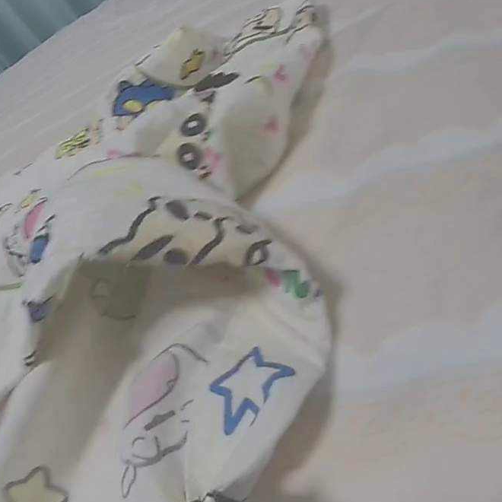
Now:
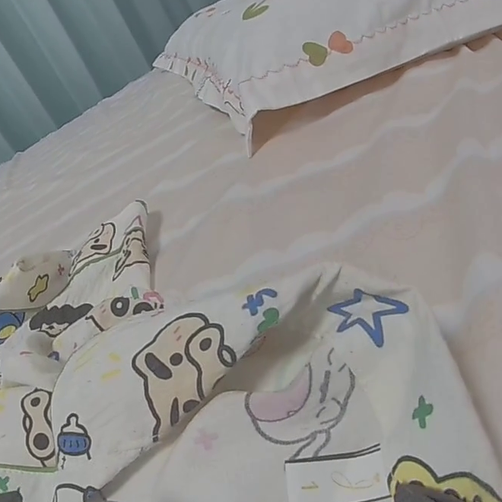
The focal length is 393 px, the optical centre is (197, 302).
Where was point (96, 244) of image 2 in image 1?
[259, 25]
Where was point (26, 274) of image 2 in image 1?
[185, 42]
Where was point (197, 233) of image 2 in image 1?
[377, 19]
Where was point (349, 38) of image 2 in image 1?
out of view
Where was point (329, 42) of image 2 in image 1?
out of view
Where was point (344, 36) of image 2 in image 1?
out of view
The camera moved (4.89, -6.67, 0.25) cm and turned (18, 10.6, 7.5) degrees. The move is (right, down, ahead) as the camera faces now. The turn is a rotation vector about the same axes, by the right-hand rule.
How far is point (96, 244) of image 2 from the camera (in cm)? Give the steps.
Same point in image 1: (259, 25)
Lens distortion: too large to triangulate
Depth by eye ≈ 28.4 cm
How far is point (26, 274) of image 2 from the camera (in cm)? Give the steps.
Same point in image 1: (185, 42)
Lens distortion: too large to triangulate
Depth by eye ≈ 26.2 cm
